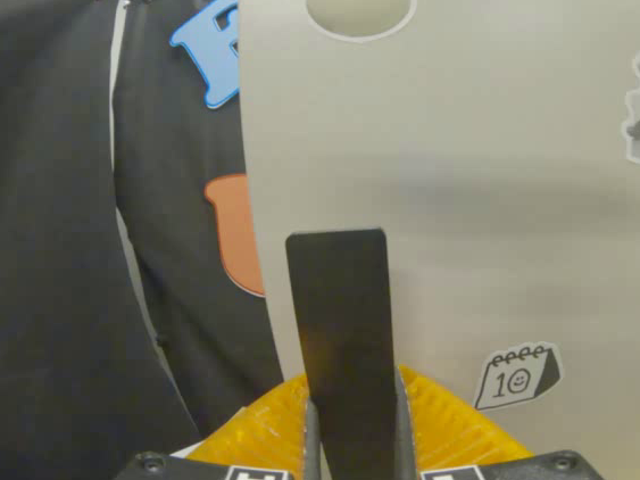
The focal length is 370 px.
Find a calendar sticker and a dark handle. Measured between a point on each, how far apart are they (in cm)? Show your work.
Calendar sticker: at (516, 375), depth ~ 15.5 cm
Dark handle: at (341, 348), depth ~ 12.1 cm
Offset in the image plane ~ 8.7 cm
Depth offset = 15.5 - 12.1 = 3.4 cm
Distance = sqrt(offset in the image plane**2 + depth offset**2) = sqrt(8.7**2 + 3.4**2) = 9.3 cm
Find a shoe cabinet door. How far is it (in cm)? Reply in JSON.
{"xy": [526, 189], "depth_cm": 14.0}
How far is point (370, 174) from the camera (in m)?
0.142
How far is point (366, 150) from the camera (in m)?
0.141
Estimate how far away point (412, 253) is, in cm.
14.7
